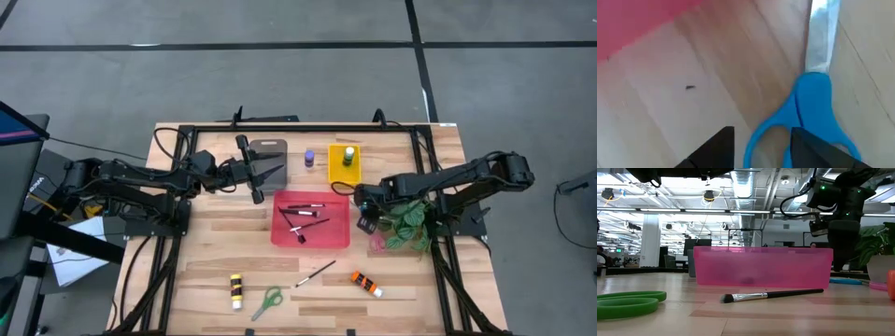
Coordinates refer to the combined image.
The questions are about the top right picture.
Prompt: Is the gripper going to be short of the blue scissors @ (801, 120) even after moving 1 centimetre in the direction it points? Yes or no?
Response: Yes

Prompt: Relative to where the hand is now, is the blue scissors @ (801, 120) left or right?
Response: Right

